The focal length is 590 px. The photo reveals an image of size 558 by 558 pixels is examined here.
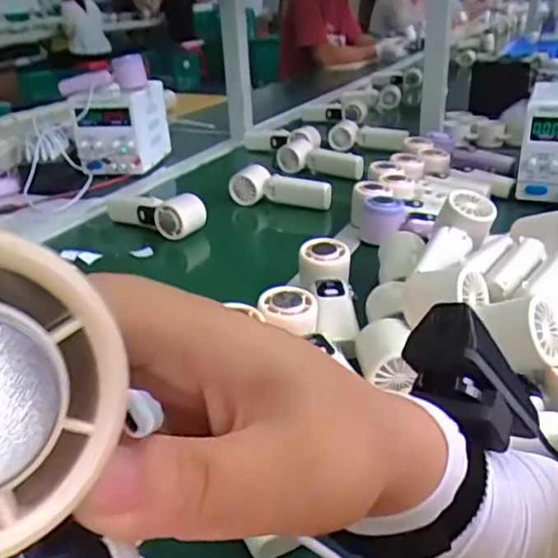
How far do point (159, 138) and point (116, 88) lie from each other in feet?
0.420

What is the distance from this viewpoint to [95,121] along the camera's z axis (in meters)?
1.094

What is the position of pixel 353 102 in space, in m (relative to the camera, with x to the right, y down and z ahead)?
(0.196, -0.465, 1.554)

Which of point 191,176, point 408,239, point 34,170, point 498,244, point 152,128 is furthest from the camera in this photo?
point 191,176

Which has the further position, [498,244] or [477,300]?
[498,244]

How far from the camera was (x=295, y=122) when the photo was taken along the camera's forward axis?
1566 millimetres

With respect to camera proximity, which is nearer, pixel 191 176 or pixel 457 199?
pixel 457 199

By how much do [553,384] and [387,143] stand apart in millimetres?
884

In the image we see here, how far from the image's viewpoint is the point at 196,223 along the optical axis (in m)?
0.851

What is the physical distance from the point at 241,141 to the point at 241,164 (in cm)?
9.3

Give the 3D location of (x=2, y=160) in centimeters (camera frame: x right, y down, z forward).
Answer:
(-53.2, -22.7, 113.2)

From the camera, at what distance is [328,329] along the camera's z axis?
1.783 feet

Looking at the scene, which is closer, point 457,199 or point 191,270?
point 457,199

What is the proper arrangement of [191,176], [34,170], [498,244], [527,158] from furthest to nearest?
[191,176] > [34,170] > [527,158] > [498,244]

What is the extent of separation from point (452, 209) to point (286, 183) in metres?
0.366

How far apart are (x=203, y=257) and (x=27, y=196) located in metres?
0.375

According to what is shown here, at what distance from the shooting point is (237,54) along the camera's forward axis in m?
1.333

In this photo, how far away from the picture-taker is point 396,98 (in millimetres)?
1745

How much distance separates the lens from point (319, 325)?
0.540 m

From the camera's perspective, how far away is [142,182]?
3.700ft

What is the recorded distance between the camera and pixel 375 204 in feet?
2.507

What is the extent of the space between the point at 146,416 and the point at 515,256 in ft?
1.582

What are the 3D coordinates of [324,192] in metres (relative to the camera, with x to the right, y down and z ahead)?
(0.070, -0.134, 0.908)
